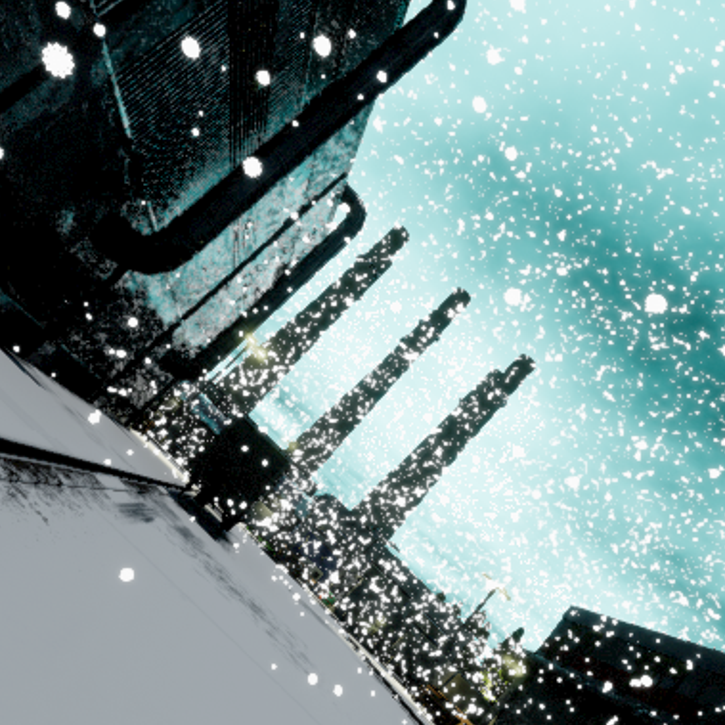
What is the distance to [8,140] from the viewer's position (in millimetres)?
10256

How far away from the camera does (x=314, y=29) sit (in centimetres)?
1638

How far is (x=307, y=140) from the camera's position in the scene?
16.5 m

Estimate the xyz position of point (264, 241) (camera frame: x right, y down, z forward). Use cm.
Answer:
(-423, -500, 2702)

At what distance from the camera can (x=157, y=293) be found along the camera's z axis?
2140 cm

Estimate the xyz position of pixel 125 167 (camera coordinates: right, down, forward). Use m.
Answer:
(-5.27, -4.21, 14.01)

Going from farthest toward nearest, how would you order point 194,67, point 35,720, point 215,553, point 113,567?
point 215,553, point 194,67, point 113,567, point 35,720

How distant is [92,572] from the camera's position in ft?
19.0

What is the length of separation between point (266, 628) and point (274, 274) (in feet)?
76.8

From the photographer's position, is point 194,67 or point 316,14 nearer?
point 194,67

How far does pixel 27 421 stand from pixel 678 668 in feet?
95.9

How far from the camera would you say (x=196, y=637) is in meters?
6.93

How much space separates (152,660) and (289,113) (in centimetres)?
1711

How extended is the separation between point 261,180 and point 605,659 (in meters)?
29.1

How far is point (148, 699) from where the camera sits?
421cm

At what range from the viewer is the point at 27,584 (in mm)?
4242

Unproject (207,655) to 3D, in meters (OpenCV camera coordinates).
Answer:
(-1.79, 3.39, 6.68)

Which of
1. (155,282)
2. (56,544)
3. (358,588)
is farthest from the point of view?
(358,588)

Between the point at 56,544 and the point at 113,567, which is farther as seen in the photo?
the point at 113,567

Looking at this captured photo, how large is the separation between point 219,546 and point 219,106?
13735 millimetres

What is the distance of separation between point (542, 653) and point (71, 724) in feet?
122

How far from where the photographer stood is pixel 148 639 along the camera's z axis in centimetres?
541

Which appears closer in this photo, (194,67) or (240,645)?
(240,645)
